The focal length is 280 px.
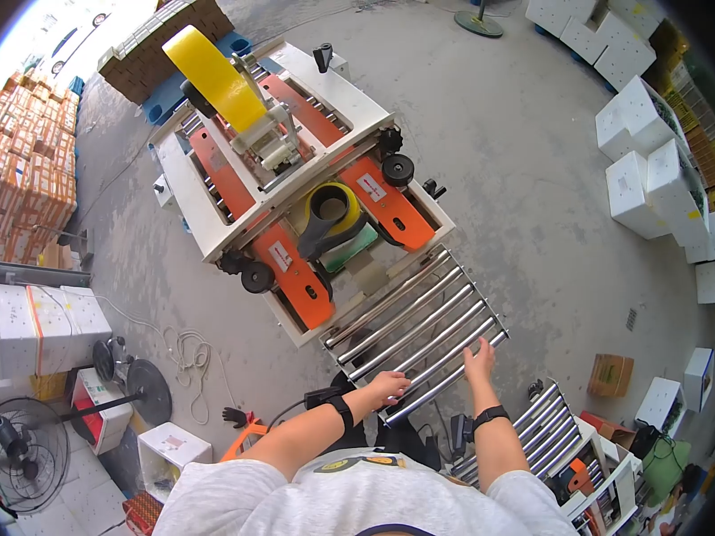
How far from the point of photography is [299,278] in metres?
0.637

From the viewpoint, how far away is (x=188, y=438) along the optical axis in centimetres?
111.9

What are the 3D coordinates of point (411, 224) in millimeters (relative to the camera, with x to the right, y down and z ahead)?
(128, -102, 637)

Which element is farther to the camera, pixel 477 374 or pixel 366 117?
pixel 366 117

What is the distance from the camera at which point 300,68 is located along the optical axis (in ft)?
1.984

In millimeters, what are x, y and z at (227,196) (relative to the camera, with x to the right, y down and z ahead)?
(-361, -206, 696)

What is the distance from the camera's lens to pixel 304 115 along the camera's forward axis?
683 mm

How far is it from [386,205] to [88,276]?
2.238 metres

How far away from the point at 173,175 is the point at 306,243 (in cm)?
45.5

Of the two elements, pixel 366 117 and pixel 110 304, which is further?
pixel 110 304

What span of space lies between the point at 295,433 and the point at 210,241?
44.1cm

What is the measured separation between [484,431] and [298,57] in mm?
983

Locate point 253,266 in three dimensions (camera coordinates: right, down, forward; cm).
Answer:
(-24.7, -0.6, 62.2)

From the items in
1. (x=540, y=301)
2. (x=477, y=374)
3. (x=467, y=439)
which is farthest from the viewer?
(x=540, y=301)

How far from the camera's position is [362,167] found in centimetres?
64.6

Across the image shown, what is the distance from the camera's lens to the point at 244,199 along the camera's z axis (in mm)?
685

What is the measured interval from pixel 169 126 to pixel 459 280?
98.4cm

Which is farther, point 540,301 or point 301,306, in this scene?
point 540,301

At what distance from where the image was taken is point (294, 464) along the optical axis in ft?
0.991

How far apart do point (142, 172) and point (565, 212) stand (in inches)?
107.08

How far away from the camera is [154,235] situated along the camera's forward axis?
1.372 meters

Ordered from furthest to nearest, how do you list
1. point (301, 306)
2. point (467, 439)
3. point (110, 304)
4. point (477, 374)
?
point (110, 304) → point (301, 306) → point (477, 374) → point (467, 439)

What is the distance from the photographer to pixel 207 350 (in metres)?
1.244
